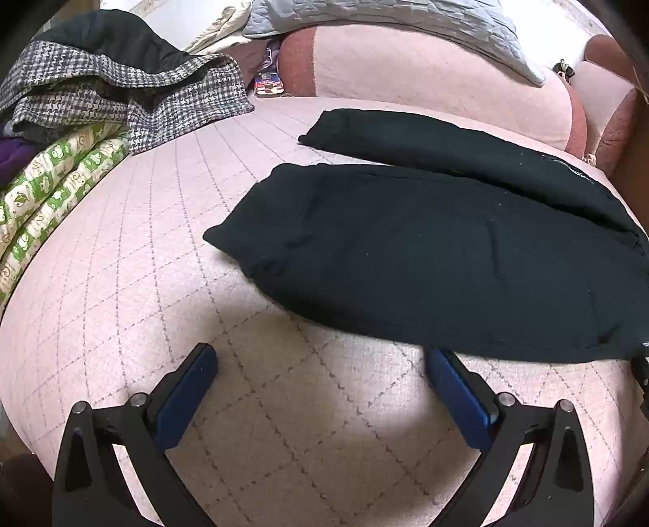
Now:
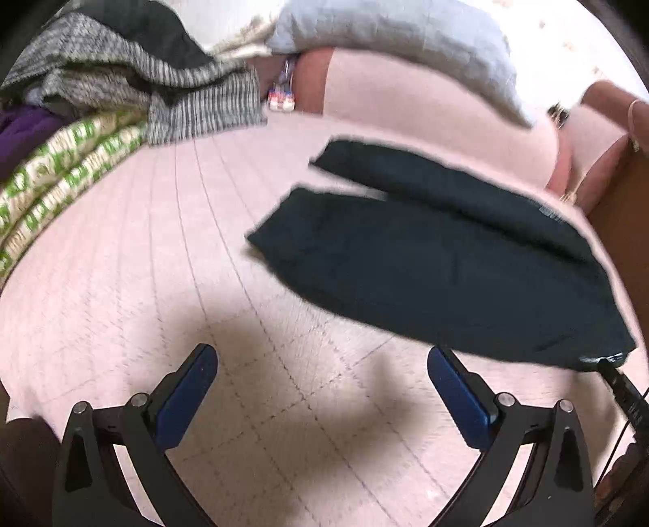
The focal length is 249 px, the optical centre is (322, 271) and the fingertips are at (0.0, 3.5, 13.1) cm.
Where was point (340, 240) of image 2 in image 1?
[339, 226]
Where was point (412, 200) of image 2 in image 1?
[426, 169]
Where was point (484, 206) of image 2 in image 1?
[510, 169]
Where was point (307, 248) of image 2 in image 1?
[295, 241]
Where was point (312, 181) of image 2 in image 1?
[301, 159]
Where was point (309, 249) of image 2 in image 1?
[298, 242]
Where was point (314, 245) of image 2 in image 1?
[303, 236]
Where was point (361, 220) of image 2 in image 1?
[365, 197]
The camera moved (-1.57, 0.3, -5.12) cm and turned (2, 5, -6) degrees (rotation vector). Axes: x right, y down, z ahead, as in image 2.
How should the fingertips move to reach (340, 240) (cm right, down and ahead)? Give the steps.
Same point in image 1: (339, 226)
Lens distortion: small
With the camera's turn undone = (339, 226) rotated by (-2, -5, 6) degrees = (321, 236)
Disparity in x = 321 - 340 = -19 px
Pixels from centre = 321 - 322 = -1 px
Depth = (focal length * move right - pixels from centre * move ahead) / disparity = (249 * (-1.57) - (-1) * (-5.12)) / (-19) = (-390.93 - 5.12) / (-19) = -396.05 / (-19) = 20.8 cm
Right of the camera = (x - centre x) * depth / focal length = (340 - 322) * 20.8 / 249 = 1.5 cm
Down from the camera = (y - centre y) * depth / focal length = (240 - 271) * 20.8 / 249 = -2.6 cm
From the fingertips = (right, down, depth) - fingertips = (1.5, -2.6, 20.8) - (0.0, 3.5, 13.1) = (1.5, -6.1, 7.7) cm
Between the fingers? no
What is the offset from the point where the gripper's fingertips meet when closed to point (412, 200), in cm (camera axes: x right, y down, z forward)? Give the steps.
Same point in image 1: (426, 169)
Lens distortion: too large to triangulate
Depth: about 26.8 cm
Right of the camera: about 10.5 cm
Down from the camera: about -8.3 cm
From the fingertips = (right, down, depth) - fingertips = (10.5, -8.3, 26.8) - (0.0, 3.5, 13.1) = (10.5, -11.8, 13.7) cm
Between the fingers? no
